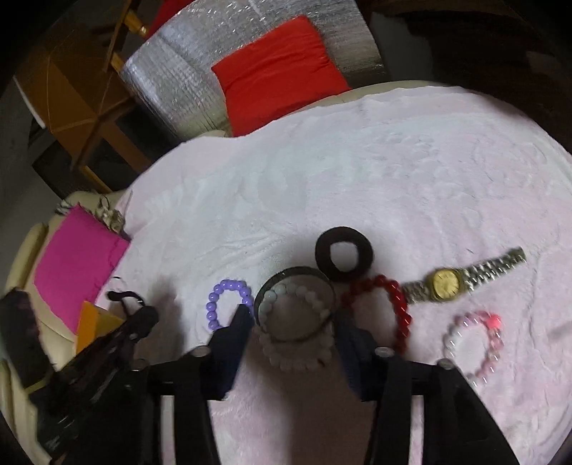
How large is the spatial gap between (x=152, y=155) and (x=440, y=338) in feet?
3.732

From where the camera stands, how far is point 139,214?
575 millimetres

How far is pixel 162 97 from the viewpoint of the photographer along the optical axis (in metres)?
0.687

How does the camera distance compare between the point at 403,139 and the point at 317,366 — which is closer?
the point at 317,366

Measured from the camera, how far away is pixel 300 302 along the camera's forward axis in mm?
161

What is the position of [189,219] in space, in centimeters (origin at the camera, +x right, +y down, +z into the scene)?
(-17.3, -5.7, 35.1)

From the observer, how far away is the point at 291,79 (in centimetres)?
51.2

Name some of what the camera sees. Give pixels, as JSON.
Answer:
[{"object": "purple bracelet", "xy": [228, 304]}, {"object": "metal bangle", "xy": [296, 304]}]

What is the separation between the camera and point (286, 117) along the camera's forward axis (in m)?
0.443

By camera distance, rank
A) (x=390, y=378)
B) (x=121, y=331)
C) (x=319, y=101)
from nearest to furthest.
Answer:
(x=390, y=378), (x=121, y=331), (x=319, y=101)

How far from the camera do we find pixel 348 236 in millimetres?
170

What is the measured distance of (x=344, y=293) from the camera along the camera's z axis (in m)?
0.152

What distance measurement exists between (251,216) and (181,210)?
0.233 meters

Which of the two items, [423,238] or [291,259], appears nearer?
[423,238]

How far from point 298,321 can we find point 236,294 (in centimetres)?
7.1

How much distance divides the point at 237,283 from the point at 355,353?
0.455 feet

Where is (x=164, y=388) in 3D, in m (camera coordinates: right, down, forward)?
(-0.047, 0.052, 0.062)

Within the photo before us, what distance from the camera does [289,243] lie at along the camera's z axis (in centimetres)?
20.2
